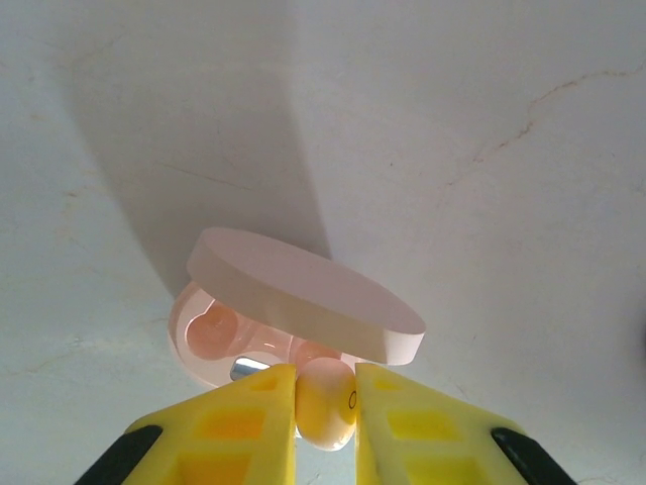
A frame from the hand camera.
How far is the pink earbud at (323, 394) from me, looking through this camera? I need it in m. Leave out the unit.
0.082
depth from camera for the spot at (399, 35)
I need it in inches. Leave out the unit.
4.7
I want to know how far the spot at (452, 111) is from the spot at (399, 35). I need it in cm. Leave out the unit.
2.9
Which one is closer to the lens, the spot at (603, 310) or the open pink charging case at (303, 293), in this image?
open pink charging case at (303, 293)
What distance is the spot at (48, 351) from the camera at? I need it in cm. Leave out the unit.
12.3
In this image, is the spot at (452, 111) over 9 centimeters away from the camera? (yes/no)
yes
